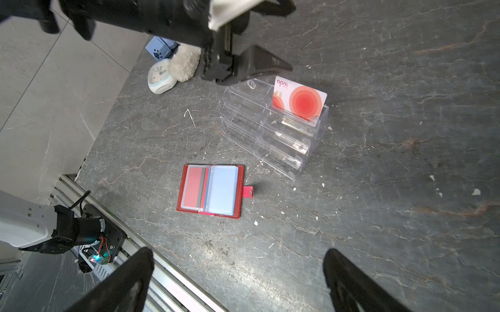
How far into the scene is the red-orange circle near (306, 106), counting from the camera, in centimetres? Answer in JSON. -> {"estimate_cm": 27.4}
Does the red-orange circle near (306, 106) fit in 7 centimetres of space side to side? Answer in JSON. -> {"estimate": true}
